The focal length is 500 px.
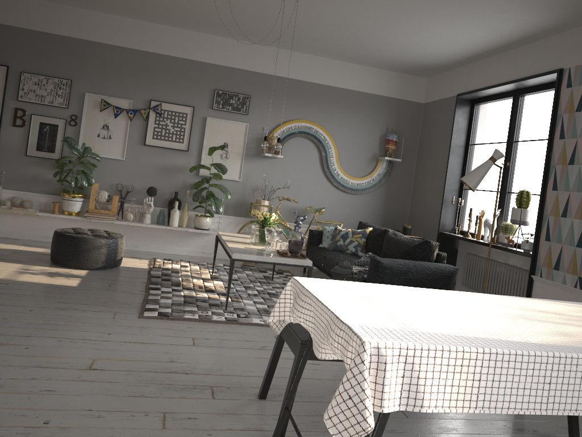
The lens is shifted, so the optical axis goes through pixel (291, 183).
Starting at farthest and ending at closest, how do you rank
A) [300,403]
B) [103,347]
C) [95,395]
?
[103,347], [300,403], [95,395]

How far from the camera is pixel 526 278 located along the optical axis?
525cm

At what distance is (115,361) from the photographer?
294 cm

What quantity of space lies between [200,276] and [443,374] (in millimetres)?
4385

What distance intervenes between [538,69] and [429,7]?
4.66 ft

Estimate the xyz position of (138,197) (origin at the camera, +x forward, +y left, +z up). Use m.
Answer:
(6.67, 2.02, -0.18)

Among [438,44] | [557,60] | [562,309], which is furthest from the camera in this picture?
[438,44]

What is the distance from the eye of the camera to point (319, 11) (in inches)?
209

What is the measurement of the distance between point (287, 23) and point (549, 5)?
2734 millimetres

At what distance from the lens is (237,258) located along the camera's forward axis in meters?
4.27

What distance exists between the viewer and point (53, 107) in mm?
6385

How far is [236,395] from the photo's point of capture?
2698mm

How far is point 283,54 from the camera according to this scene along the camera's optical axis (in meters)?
7.05

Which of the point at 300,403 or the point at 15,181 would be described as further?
the point at 15,181

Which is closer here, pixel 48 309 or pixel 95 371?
pixel 95 371

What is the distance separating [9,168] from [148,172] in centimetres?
166

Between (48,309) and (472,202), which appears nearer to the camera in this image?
(48,309)

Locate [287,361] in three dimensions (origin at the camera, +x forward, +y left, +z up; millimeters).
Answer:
(3325, 24, -1169)

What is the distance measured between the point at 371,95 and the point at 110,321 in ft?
16.6

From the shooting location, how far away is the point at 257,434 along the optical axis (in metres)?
2.32

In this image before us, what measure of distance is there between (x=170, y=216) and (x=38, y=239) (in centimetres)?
167

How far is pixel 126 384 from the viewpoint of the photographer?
104 inches

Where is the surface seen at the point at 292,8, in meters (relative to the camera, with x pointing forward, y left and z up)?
(5.35, -0.02, 1.86)
